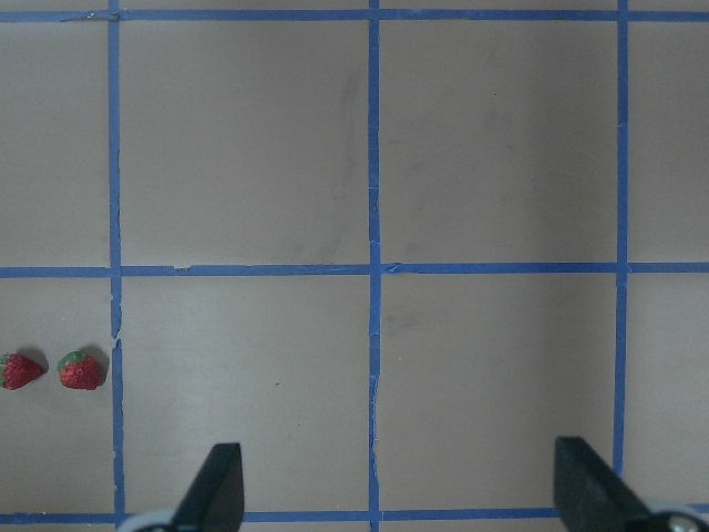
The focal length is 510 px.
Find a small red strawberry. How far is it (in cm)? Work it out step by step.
Location: (18, 370)
Opposite edges: (22, 356), (22, 386)
Size in pixels = 386 - 356 = 30 px
Actual size ≈ 2.7 cm
Depth = focal length · actual size / size in pixels = 510 · 2.7 / 30 = 45.9 cm
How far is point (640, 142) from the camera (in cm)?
49.0
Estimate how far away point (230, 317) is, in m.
0.489
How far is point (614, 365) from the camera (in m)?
0.499
